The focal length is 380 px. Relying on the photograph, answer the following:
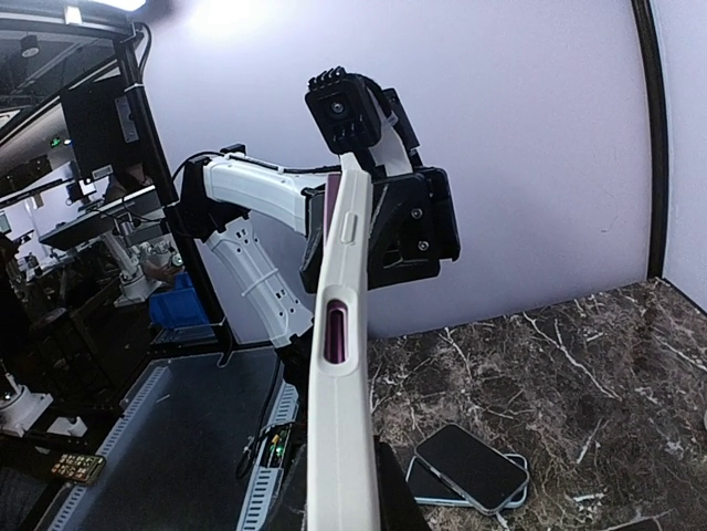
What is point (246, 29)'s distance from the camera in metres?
0.574

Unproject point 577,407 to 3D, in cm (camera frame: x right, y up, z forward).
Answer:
(33.7, -20.3, 44.7)

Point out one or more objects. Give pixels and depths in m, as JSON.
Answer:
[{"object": "case", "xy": [340, 366], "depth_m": 0.075}]

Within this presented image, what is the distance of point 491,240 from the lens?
0.701 metres

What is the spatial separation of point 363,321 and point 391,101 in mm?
252

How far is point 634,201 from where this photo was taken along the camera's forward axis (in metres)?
0.635

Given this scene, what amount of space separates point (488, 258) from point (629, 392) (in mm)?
375

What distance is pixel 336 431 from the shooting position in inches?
2.49

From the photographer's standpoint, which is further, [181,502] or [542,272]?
[542,272]

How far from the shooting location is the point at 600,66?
543mm

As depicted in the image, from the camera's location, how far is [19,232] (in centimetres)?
258.1

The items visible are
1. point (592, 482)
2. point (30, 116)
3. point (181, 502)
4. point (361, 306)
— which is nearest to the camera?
point (361, 306)

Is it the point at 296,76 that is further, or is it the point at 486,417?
the point at 296,76

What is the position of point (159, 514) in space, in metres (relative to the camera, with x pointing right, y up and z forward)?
(-0.275, -0.372, 0.438)

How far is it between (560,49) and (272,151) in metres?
0.579

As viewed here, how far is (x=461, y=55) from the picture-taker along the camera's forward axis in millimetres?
571

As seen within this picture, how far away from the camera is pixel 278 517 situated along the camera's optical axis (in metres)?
0.060

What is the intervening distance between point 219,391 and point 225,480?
0.236m
